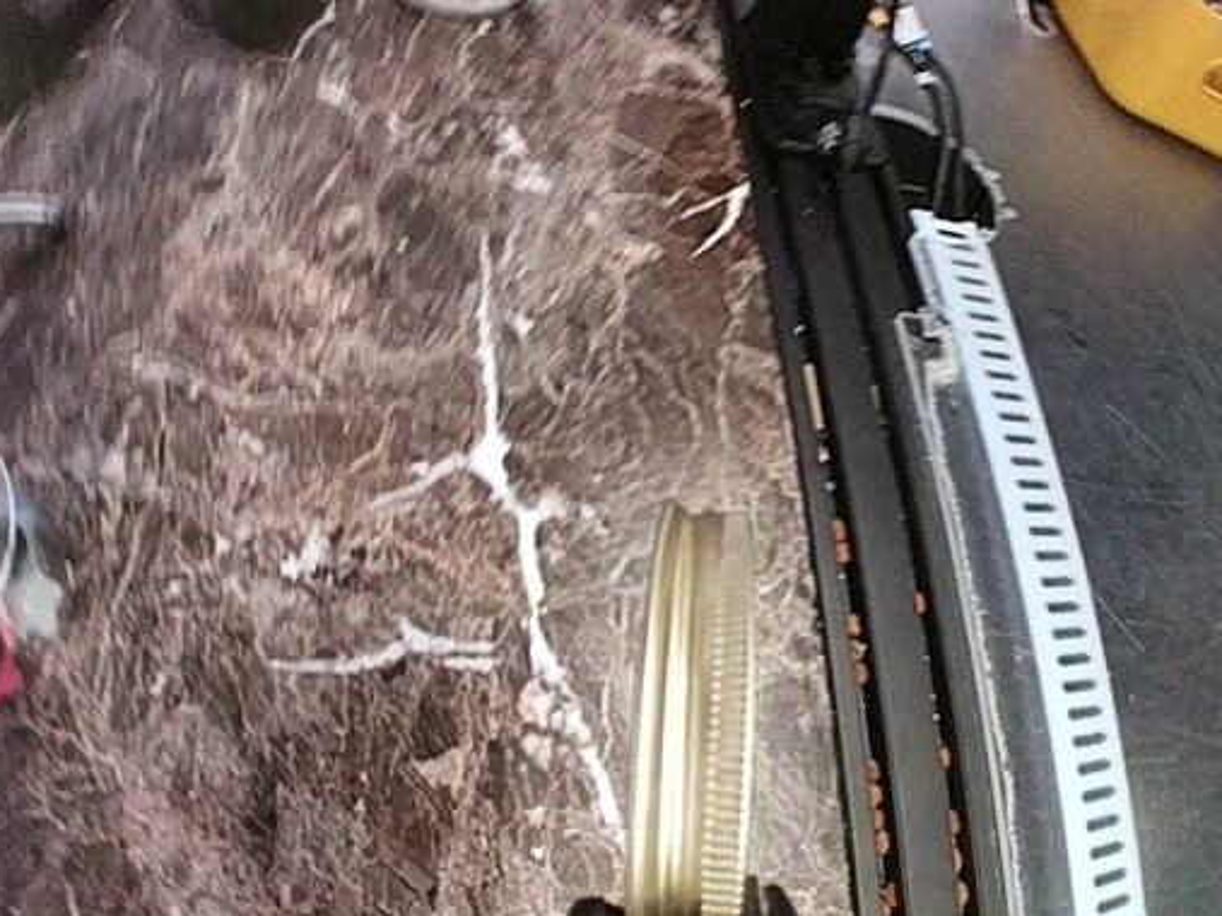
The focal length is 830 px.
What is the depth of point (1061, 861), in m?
0.255
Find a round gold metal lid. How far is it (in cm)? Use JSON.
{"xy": [690, 818], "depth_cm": 8.3}
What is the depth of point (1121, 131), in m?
0.506
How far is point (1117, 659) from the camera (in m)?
0.299
